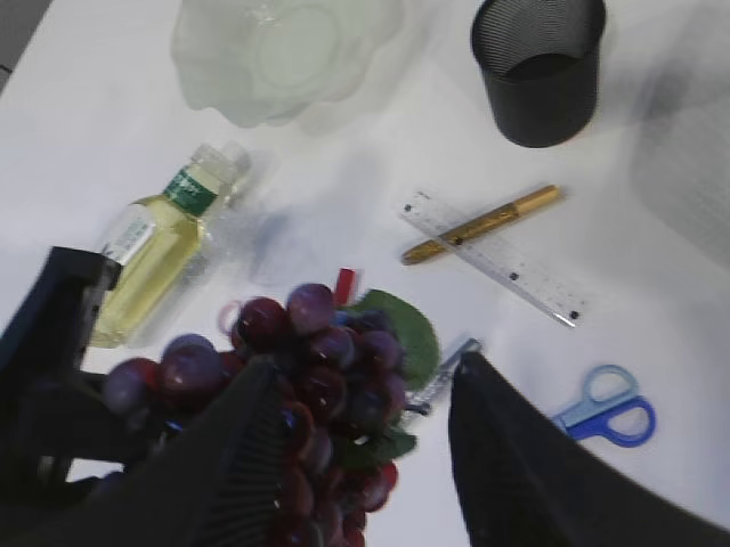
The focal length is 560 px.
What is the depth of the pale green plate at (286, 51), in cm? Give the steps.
Physical size ≈ 18.8 cm
Opposite edges: (175, 63), (370, 63)
Apparent size = 370 - 175 = 195 px
Depth = focal length * physical size / apparent size = 560 * 18.8 / 195 = 54.0 cm
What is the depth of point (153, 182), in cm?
58.8
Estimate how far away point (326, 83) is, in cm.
53.4
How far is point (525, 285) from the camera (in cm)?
42.0
